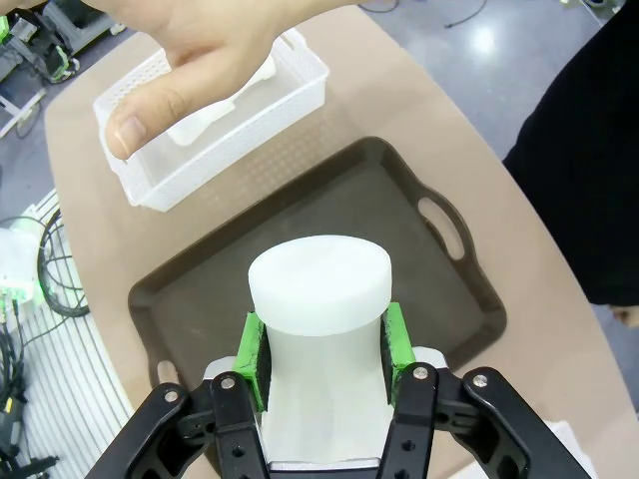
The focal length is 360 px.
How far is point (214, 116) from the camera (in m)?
0.436
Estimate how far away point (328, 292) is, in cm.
11.5
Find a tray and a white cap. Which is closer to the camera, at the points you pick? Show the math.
Tray: pixel (190, 306), depth: about 43.1 cm
White cap: pixel (316, 284), depth: about 11.9 cm
Depths: 11.9 < 43.1
Answer: white cap
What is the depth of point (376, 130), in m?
0.454
